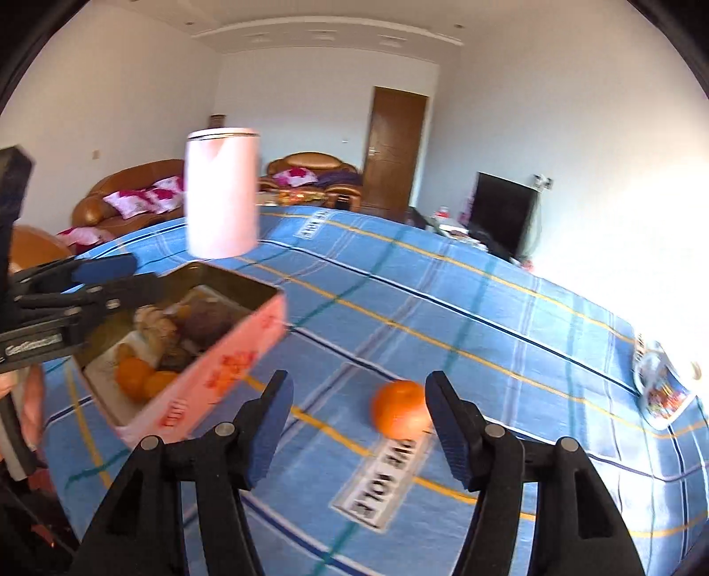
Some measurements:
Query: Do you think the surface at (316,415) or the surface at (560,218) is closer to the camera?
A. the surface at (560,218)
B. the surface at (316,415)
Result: B
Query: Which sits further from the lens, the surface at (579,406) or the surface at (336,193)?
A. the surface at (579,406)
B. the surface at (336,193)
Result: B
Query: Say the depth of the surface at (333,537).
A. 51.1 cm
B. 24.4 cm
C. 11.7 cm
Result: C
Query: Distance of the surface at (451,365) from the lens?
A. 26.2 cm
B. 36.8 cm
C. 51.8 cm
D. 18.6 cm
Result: A
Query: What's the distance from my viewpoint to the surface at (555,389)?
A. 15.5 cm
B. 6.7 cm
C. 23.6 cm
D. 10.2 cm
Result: C
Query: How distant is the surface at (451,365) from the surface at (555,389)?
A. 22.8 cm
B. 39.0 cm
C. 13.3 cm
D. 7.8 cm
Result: C
